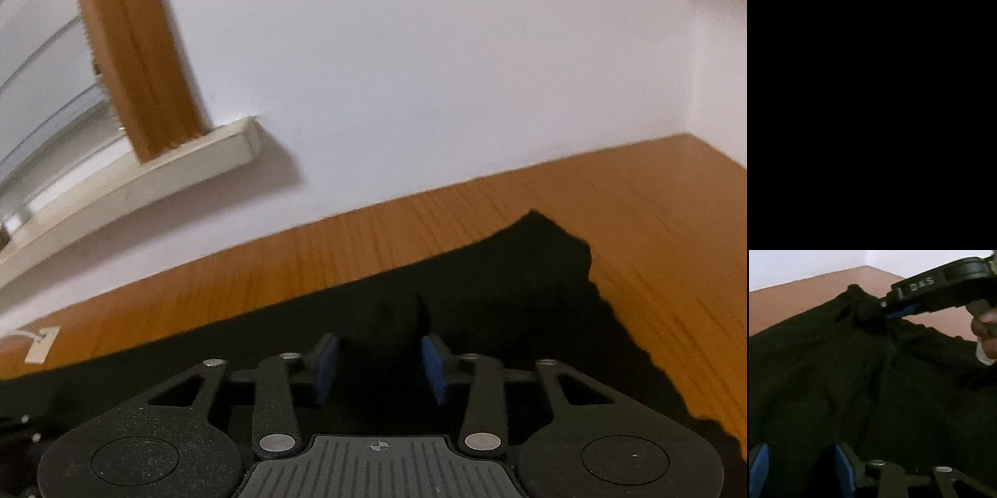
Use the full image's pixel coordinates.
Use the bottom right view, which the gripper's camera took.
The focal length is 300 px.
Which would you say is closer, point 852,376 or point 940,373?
point 852,376

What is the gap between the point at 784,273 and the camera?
1.495ft

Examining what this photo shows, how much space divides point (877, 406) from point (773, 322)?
171 mm

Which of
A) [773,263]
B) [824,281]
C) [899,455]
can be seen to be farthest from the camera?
[824,281]

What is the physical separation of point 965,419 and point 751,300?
29.5cm

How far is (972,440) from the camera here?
0.750 feet

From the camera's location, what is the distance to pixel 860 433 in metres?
0.201

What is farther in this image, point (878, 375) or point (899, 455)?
point (878, 375)

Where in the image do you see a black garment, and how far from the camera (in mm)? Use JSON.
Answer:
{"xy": [816, 380], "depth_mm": 228}

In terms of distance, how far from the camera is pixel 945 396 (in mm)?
273

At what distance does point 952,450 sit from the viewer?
21.5cm

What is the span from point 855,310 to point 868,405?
0.170 m

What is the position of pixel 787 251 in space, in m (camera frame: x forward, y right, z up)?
(0.438, -0.128, 0.196)

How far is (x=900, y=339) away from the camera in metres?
0.346

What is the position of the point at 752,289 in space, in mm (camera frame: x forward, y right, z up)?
(395, -167, 122)

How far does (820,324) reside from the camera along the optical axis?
0.320 metres

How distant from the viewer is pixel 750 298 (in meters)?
0.370

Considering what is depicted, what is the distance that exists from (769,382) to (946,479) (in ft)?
0.494
